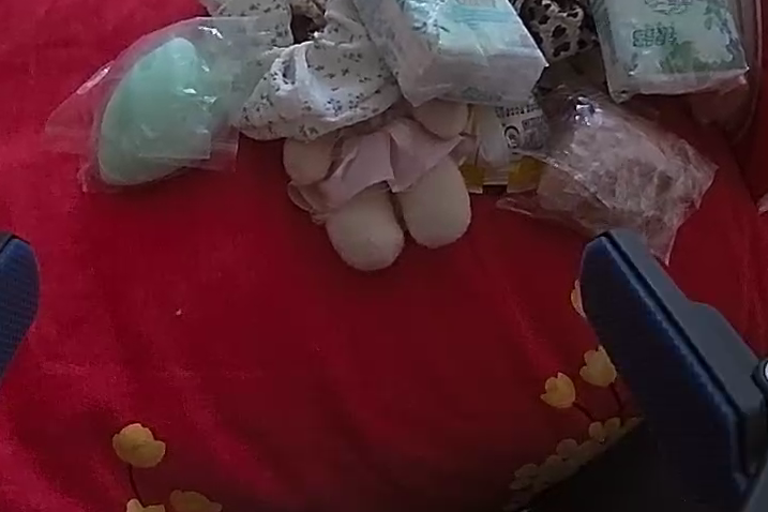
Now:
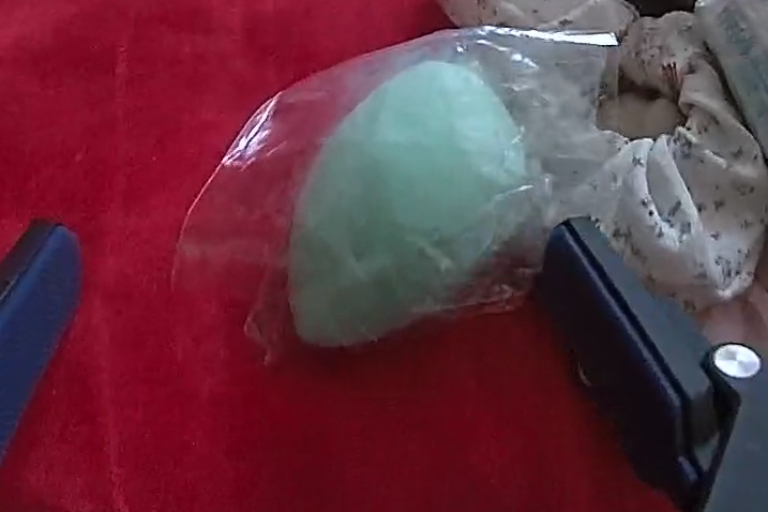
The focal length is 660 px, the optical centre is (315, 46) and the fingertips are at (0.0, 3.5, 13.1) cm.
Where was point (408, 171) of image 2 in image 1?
[141, 93]
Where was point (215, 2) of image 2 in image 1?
[79, 31]
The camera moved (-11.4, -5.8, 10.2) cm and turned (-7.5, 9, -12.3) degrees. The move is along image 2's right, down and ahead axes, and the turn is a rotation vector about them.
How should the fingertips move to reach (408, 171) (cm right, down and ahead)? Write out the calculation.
Match in image 1: (141, 93)
Lens distortion: small
Corrected for the turn = (141, 93) rotated by (7.5, -9, 12.3) degrees = (27, -45)
Shift in x = 27 - 408 = -381 px
Pixels from centre = 27 - 315 = -288 px
Depth = (focal length * move right - pixels from centre * move ahead) / shift = (660 * (-11.4) - (-288) * 10.2) / (-381) = (-7524 - (-2937.6)) / (-381) = -4586.4 / (-381) = 12.0 cm
Right of the camera = (x - centre x) * depth / focal length = (408 - 315) * 12.0 / 660 = 1.7 cm
Down from the camera = (y - centre y) * depth / focal length = (171 - 46) * 12.0 / 660 = 2.3 cm
Offset = (right, down, depth) - fingertips = (1.7, 2.3, 12.0) - (0.0, 3.5, 13.1) = (1.7, -1.2, -1.1) cm
Between the fingers? maybe
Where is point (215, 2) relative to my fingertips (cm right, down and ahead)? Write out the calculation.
Match in image 1: (79, 31)
Lens distortion: too large to triangulate
Estimated depth: about 14.9 cm
Right of the camera = (x - centre x) * depth / focal length = (215 - 315) * 14.9 / 660 = -2.3 cm
Down from the camera = (y - centre y) * depth / focal length = (2 - 46) * 14.9 / 660 = -1.0 cm
Offset = (right, down, depth) - fingertips = (-2.3, -1.0, 14.9) - (0.0, 3.5, 13.1) = (-2.3, -4.5, 1.8) cm
Between the fingers? no
